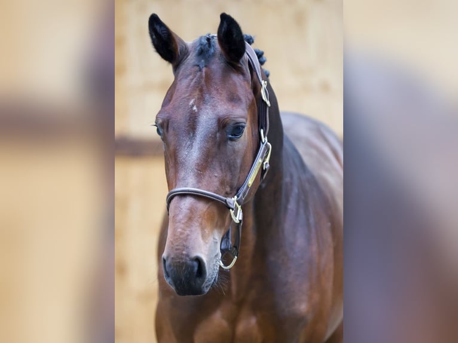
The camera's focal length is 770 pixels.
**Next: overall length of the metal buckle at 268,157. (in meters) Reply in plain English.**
Best guess, 0.07 m.

